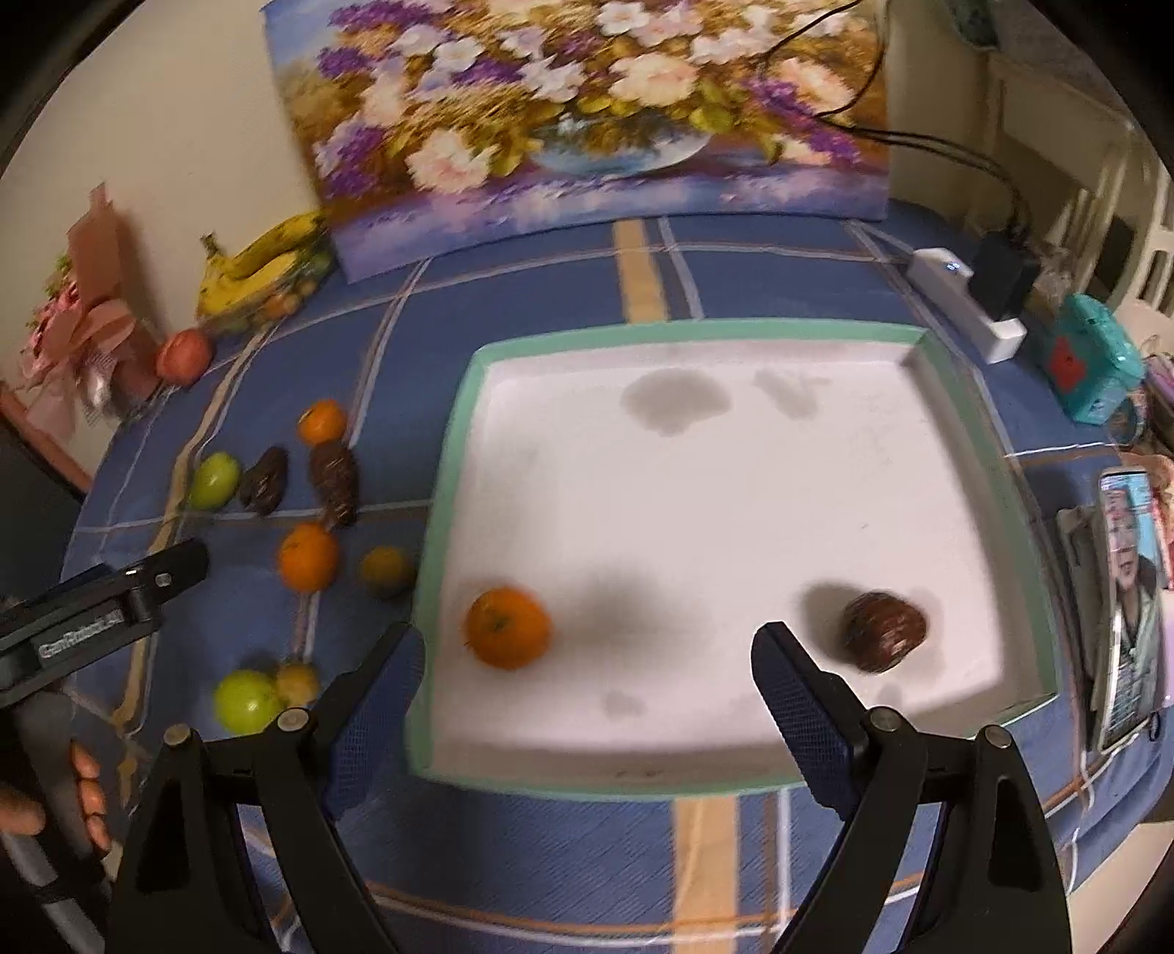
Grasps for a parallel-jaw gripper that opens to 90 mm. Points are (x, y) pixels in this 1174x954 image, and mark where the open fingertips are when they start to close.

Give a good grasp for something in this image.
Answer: [[368, 614], [417, 537]]

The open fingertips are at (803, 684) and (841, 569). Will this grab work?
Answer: No

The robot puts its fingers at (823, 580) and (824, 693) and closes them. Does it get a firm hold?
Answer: No

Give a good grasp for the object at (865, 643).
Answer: [[855, 703], [887, 588]]

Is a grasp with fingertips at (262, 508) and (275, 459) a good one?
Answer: No

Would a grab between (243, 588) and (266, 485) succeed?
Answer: No

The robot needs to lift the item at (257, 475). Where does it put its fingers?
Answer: [[238, 508], [304, 462]]

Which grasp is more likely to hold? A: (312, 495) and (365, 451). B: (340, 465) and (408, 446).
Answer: A

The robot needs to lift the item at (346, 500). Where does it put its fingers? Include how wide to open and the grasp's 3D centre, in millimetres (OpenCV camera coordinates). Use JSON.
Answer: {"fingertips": [[307, 498], [371, 481]], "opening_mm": 52, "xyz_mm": [-152, -8, 248]}

